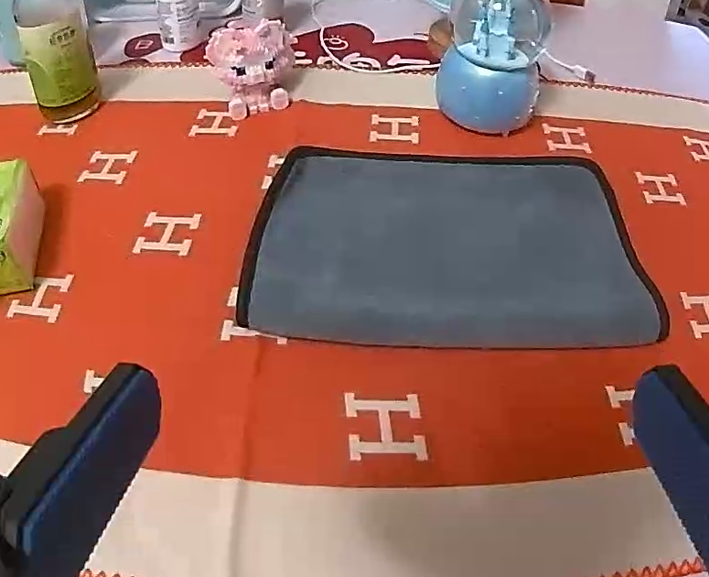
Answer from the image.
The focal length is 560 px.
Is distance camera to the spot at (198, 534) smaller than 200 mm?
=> no
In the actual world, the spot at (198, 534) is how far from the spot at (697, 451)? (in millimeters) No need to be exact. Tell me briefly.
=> Around 277 mm.
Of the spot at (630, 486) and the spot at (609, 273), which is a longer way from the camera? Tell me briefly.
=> The spot at (609, 273) is deeper.
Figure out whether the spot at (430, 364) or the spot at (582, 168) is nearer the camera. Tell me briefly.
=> The closer one is the spot at (430, 364).
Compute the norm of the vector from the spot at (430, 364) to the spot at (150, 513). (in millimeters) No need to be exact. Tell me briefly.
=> Best guess: 200 mm.
